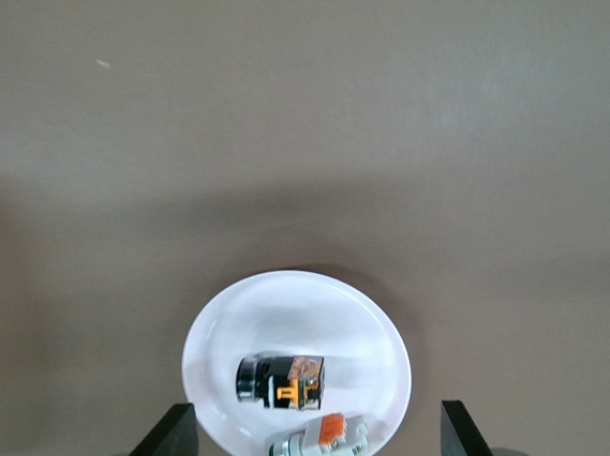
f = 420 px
Q: How long is a straight line from the fingertips to the white plate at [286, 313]? In centimeters, please. Format: JSON
A: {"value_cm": 17.2}
